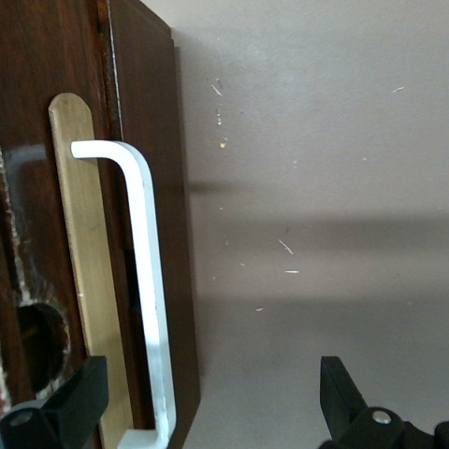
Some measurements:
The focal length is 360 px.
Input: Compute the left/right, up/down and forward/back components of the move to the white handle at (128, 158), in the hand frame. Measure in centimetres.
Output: 3.5 to the left, then 9.3 up, then 0.3 back
